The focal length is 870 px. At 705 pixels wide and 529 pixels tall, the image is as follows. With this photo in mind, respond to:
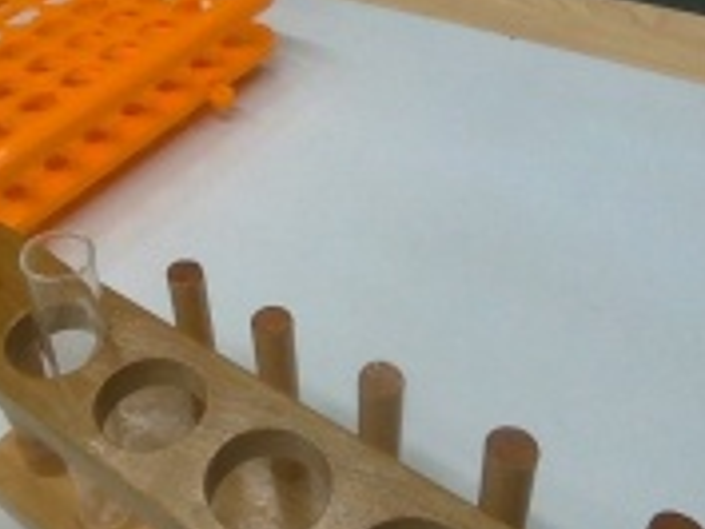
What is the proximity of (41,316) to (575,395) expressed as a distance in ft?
0.559

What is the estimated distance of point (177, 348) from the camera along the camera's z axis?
7.04 inches

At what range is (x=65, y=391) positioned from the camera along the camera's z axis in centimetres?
17.2

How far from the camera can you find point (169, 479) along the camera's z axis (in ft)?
0.517

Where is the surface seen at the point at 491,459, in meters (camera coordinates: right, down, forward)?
(0.026, 0.037, 0.175)

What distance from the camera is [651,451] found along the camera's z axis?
0.859ft

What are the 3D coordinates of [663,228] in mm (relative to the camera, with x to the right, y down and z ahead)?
(109, -14, 328)

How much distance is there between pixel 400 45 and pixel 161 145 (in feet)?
0.435

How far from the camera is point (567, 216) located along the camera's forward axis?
334mm

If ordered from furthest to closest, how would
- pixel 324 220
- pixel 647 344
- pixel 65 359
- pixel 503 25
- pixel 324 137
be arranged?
pixel 503 25, pixel 324 137, pixel 324 220, pixel 647 344, pixel 65 359

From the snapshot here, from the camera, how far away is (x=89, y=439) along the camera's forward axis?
0.163 meters

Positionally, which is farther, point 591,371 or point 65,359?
point 591,371

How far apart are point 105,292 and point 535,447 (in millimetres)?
95

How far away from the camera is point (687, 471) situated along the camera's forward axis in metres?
0.258

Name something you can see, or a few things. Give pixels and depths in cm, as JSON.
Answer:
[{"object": "wooden rack", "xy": [272, 495], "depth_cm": 17.4}]

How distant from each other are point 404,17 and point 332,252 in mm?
179

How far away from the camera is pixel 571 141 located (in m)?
0.367

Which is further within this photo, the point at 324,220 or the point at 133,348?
the point at 324,220
